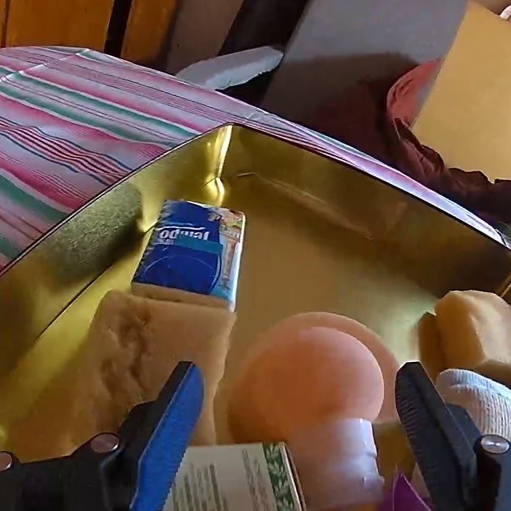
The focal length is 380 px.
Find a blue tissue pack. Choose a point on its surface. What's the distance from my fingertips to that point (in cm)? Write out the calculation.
Where the fingertips would meet: at (297, 364), depth ~ 13.1 cm
Blue tissue pack: at (189, 256), depth ~ 19.3 cm
Forward = object depth - fingertip depth = 19.3 - 13.1 = 6.2 cm
Right of the fingertips ~ -5.6 cm
Down from the fingertips ~ -3.9 cm
Distance = sqrt(forward**2 + right**2 + down**2) = sqrt(6.2**2 + (-5.6)**2 + (-3.9)**2) = 9.2 cm
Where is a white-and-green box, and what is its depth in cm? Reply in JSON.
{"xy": [233, 483], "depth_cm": 11.2}
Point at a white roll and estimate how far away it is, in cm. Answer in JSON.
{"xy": [483, 406], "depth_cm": 15.6}
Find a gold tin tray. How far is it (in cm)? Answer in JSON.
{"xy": [15, 328], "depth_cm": 13.3}
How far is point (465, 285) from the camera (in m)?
0.306
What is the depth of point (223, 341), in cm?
15.1
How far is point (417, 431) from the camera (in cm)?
9.2
